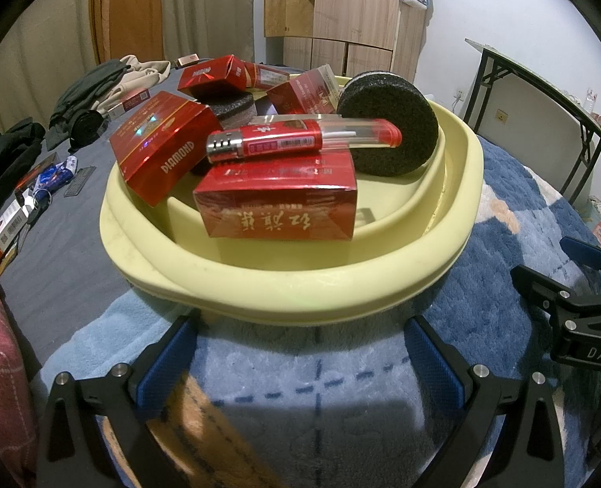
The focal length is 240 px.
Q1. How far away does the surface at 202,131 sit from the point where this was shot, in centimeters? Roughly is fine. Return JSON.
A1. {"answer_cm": 10}

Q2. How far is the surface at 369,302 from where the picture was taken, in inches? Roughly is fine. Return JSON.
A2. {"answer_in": 3}

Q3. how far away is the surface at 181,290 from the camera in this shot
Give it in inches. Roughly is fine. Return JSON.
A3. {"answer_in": 3}

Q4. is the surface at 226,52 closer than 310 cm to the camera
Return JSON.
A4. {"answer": true}

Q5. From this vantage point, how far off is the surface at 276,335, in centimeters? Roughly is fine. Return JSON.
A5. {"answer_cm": 10}

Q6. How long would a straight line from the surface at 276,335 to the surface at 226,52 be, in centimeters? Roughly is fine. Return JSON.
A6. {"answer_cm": 217}

